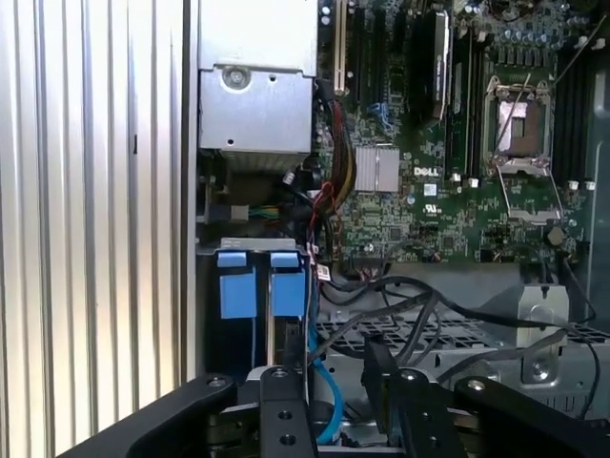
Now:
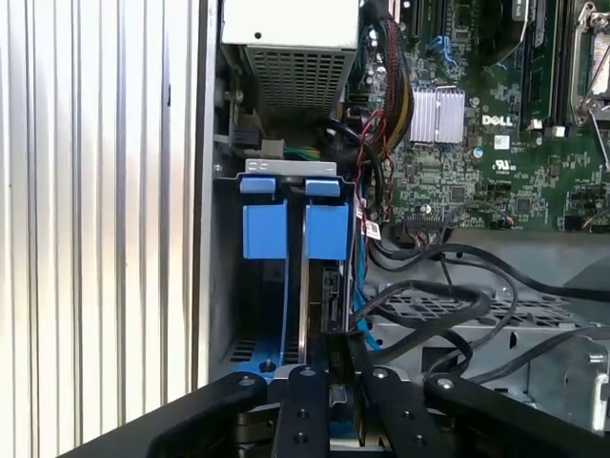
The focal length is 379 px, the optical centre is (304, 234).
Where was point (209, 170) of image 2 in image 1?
[192, 248]
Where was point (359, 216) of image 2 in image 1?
[313, 264]
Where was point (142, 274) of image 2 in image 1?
[114, 312]
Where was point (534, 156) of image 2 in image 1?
[456, 201]
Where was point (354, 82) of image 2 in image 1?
hidden
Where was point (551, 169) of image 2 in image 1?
[469, 211]
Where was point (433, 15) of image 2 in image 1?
[372, 83]
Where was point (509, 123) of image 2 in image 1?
[436, 174]
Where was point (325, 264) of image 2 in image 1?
[287, 319]
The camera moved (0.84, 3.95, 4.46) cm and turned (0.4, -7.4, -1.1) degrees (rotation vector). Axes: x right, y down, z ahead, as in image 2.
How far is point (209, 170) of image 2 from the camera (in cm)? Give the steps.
Match in image 1: (192, 248)
Lens distortion: small
With the camera's turn undone = (192, 248) rotated by (-0.4, 7.4, 1.1) degrees = (243, 249)
Shift in y = 249 − 170 = 79 px
Pixels from centre = 249 − 234 = 15 px
Depth = (focal length × move down − pixels from centre × move ahead) ÷ shift = (379 × 3.95 − 15 × 4.46) ÷ 79 = (1497.05 − 66.9) ÷ 79 = 1430.15 ÷ 79 = 18.1 cm
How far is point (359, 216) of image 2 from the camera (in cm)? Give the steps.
Match in image 1: (313, 264)
Lens distortion: small
With the camera's turn undone = (313, 264) rotated by (-0.4, 7.4, 1.1) degrees = (362, 268)
Shift in y = 268 − 216 = 52 px
Pixels from centre = 268 − 234 = 34 px
Depth = (focal length × move down − pixels from centre × move ahead) ÷ shift = (379 × 3.95 − 34 × 4.46) ÷ 52 = (1497.05 − 151.64) ÷ 52 = 1345.41 ÷ 52 = 25.9 cm
